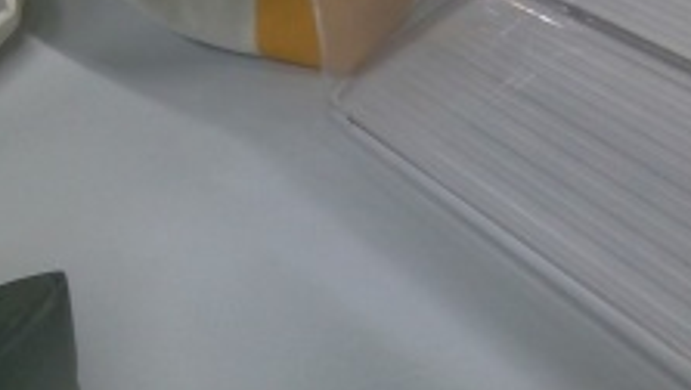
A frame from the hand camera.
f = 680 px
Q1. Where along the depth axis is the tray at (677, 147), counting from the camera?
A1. About 19.8 cm.

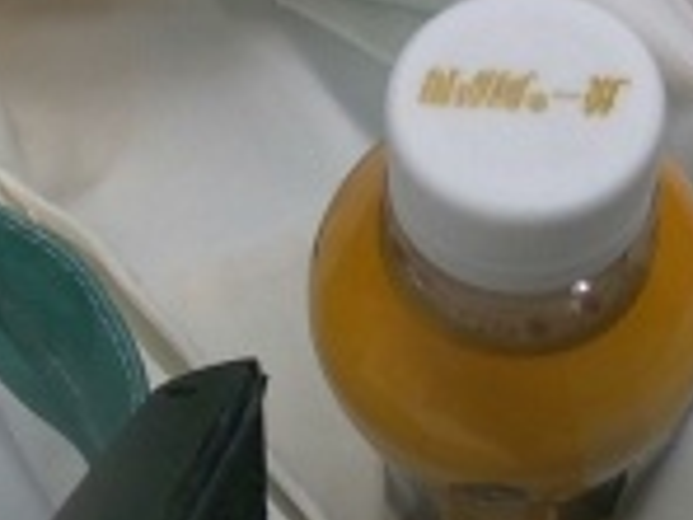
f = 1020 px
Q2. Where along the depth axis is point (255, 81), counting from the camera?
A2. About 31.2 cm.

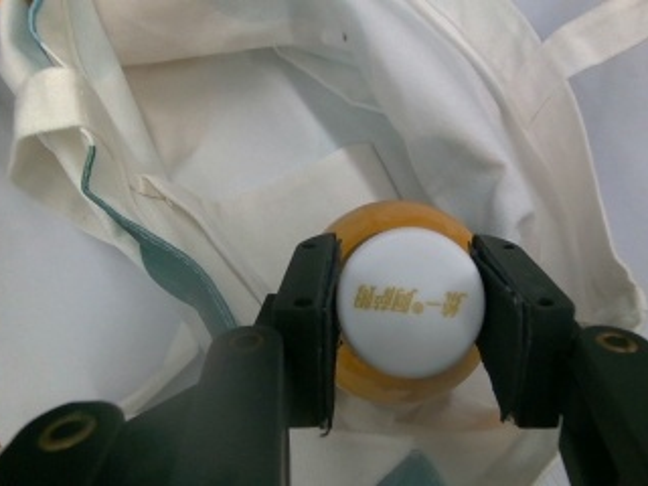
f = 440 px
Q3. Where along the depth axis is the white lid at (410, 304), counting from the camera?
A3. About 8.7 cm.

